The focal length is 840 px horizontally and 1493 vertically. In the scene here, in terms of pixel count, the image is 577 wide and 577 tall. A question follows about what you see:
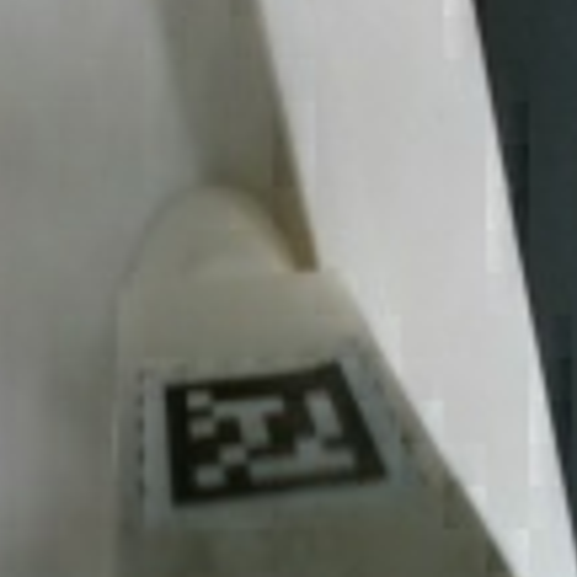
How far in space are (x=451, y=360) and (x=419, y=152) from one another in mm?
19

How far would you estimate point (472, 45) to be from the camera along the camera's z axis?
0.12 m

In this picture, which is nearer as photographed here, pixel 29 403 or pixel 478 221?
pixel 478 221

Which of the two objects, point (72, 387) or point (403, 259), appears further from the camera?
point (72, 387)

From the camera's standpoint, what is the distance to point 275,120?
14.4 centimetres

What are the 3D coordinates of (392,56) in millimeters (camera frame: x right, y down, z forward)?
(15, -18, 120)

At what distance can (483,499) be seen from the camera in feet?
0.44

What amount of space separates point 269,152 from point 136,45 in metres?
0.03

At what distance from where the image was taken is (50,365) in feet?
0.48

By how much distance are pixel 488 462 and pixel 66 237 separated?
73 mm

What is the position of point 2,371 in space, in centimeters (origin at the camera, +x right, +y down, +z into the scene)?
(-5.0, 0.8, 14.5)

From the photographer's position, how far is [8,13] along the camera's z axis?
0.446 ft

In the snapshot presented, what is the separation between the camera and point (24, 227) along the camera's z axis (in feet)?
0.47

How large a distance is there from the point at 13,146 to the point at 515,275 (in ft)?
0.27

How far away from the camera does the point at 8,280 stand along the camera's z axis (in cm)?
14.3

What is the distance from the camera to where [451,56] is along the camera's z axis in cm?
12.1

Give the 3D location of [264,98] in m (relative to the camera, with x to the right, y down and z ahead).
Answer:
(-0.004, -0.018, 0.144)

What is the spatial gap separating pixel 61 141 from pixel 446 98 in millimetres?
63

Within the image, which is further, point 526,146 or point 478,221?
point 526,146

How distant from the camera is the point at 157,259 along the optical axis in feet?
0.46
